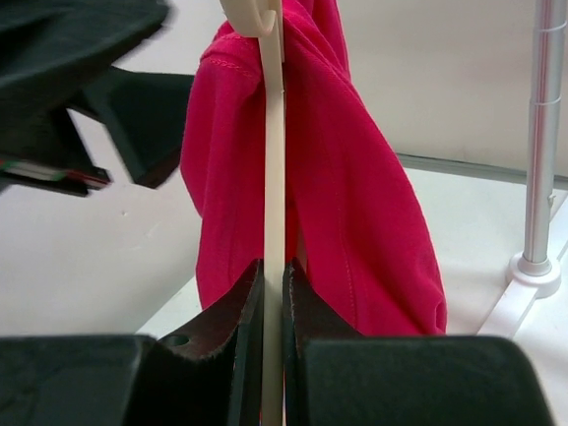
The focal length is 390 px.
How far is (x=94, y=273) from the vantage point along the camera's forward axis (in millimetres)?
684

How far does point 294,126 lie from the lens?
15.7cm

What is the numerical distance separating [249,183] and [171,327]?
1.961 ft

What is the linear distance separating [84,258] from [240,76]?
635mm

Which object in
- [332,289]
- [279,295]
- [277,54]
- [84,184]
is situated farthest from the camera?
[84,184]

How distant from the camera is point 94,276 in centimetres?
68.3

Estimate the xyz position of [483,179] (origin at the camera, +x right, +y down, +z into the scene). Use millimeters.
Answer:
(342, -57, 657)

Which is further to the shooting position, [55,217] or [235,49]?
[55,217]

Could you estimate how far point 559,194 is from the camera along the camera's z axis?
0.572m

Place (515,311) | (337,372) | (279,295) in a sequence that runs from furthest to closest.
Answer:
(515,311) → (279,295) → (337,372)

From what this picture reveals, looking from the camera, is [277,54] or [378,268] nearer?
[277,54]

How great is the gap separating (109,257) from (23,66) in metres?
0.620

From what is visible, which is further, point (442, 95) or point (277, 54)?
point (442, 95)

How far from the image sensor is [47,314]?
25.56 inches

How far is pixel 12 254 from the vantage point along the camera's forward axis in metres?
0.596

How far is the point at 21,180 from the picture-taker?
16.3 centimetres

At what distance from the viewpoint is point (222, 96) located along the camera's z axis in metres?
0.137

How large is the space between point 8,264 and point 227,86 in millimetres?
624

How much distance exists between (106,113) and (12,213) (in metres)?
0.490

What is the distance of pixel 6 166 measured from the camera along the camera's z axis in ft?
0.500

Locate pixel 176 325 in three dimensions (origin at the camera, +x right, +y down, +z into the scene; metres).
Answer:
(-0.187, 0.196, 0.678)

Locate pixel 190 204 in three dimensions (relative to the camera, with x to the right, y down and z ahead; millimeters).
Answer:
(-183, -17, 768)

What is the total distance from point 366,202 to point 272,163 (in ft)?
0.160
